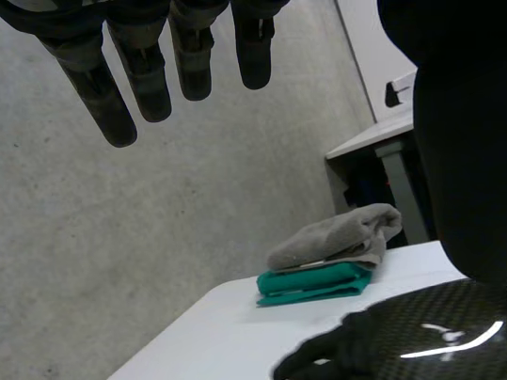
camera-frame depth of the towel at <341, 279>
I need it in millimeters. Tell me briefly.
The towel at <341, 279> is at a depth of 599 mm.
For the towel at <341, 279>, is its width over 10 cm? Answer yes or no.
no
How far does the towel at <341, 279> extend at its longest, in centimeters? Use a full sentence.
The physical length of the towel at <341, 279> comes to roughly 20.5 cm.
